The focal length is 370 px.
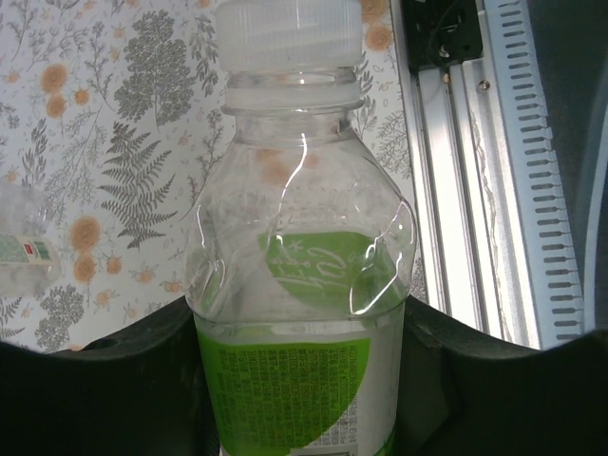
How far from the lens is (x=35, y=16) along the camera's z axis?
1.641ft

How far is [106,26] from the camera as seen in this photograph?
0.472 m

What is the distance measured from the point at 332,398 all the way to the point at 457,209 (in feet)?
1.006

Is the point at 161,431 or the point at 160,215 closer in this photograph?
the point at 161,431

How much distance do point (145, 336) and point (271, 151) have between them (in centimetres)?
4.9

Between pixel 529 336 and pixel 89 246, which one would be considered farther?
pixel 89 246

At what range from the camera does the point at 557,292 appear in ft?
1.051

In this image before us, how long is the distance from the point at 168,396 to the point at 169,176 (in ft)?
1.231

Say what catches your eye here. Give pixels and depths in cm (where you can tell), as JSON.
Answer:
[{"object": "clear labelled bottle", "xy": [21, 242]}, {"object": "white bottle cap", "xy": [290, 28], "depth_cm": 7.1}, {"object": "green-labelled bottle", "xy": [302, 313], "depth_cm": 7.7}, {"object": "aluminium rail", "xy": [475, 190], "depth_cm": 34.8}]

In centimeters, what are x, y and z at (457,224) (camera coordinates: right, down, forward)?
(14.7, -0.4, 34.7)

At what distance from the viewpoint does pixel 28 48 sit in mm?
494

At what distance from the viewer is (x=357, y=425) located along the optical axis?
86 millimetres

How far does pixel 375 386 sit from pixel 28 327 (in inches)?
19.16

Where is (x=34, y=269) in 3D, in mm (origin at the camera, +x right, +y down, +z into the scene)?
(-312, 48, 432)

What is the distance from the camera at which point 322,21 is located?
7.1 cm

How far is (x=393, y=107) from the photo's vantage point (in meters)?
0.376

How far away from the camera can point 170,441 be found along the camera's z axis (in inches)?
3.11

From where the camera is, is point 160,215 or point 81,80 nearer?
point 160,215
